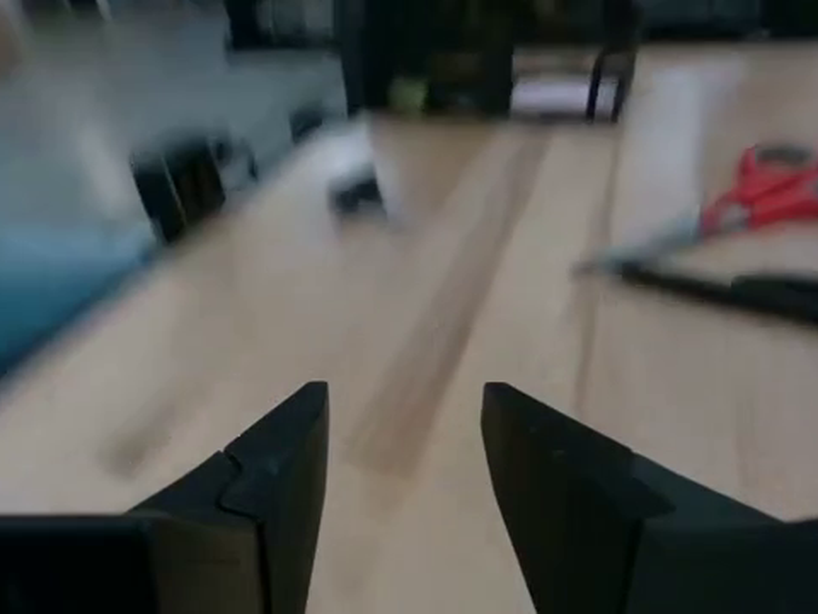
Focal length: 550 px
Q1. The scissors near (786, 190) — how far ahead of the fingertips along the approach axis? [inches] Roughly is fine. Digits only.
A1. 8

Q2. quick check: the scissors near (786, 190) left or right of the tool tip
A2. right

